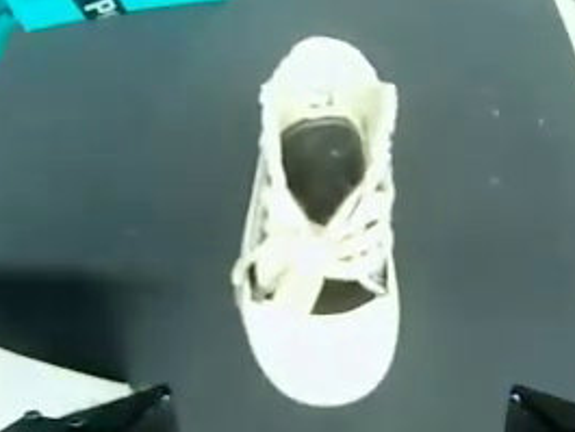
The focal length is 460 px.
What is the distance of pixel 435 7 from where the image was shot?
0.427m

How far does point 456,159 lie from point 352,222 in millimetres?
150

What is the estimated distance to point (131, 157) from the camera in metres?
0.380

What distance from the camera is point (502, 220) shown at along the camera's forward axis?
12.45 inches

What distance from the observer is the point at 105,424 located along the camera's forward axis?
0.081m

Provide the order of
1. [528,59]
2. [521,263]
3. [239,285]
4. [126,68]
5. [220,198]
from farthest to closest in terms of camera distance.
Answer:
1. [126,68]
2. [528,59]
3. [220,198]
4. [521,263]
5. [239,285]

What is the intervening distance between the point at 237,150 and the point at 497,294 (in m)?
0.228

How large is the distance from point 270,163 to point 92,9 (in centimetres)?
37.4

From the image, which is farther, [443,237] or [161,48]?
[161,48]

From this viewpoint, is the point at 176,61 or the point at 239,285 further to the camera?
the point at 176,61

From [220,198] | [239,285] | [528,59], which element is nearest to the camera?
[239,285]

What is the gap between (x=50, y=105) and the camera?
0.425 m

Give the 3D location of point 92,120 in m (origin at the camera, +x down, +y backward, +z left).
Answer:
(-0.092, -0.406, 0.188)

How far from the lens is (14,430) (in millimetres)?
71

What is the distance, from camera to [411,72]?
1.272ft

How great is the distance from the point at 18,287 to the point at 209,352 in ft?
0.602

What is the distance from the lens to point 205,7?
0.460 metres

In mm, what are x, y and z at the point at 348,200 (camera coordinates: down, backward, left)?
(-8, -245, -33)

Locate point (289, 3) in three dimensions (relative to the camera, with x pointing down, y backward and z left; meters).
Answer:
(-0.224, -0.448, 0.002)

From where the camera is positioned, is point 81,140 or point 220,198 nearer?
point 220,198

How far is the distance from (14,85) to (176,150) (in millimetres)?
259

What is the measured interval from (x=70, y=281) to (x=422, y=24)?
39.6cm

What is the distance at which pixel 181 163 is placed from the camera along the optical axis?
1.213 feet
